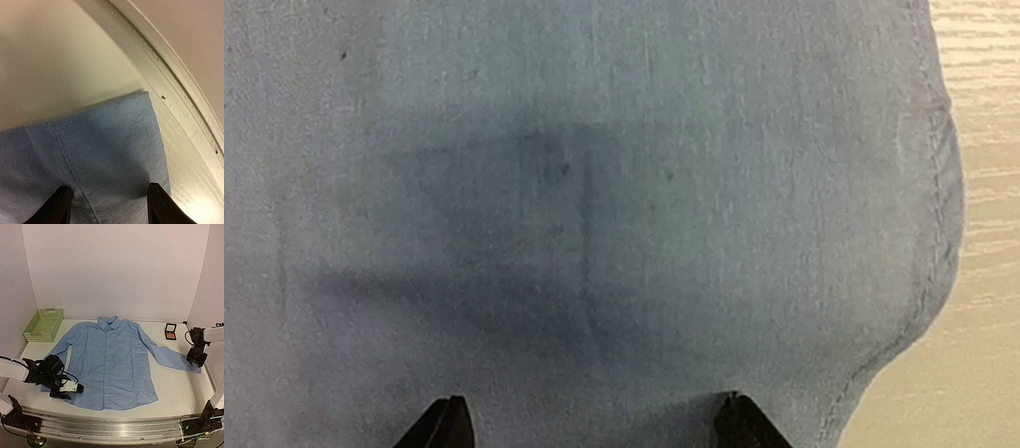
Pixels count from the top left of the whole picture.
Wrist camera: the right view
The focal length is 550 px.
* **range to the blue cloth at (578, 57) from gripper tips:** 68 millimeters
